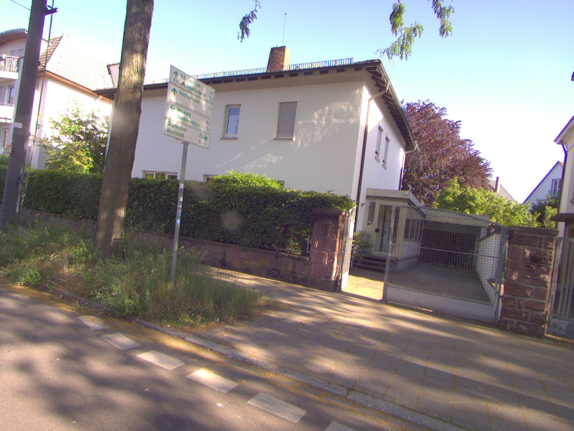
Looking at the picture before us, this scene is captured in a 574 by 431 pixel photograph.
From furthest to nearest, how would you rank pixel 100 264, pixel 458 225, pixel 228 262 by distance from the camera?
pixel 458 225 → pixel 228 262 → pixel 100 264

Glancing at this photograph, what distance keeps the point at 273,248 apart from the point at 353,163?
568cm

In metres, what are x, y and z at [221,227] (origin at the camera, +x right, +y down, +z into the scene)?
(-1.73, 0.30, 9.30)

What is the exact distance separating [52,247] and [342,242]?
19.2 ft

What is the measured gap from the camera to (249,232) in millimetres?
8907

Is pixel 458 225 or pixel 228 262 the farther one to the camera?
pixel 458 225

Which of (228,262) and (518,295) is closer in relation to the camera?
(518,295)

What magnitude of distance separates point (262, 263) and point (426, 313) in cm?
380

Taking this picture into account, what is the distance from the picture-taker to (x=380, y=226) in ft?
54.2

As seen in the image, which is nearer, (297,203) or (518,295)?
(518,295)

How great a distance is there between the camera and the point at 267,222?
339 inches

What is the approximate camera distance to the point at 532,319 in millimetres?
6262

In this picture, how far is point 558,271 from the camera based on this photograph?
6.34m

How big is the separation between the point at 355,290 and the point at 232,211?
363 cm

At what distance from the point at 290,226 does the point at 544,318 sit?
5.11m

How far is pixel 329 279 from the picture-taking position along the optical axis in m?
7.90

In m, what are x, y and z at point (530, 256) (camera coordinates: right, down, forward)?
(4.25, 0.70, 6.37)

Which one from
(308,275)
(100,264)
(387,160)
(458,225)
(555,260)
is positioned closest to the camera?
(100,264)

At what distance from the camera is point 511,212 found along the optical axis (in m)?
25.9

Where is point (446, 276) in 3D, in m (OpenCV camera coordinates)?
(6.59, 2.46, 14.92)

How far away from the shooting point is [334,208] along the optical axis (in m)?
8.04

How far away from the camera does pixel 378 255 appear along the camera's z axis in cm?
1456

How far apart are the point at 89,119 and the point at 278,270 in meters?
17.9
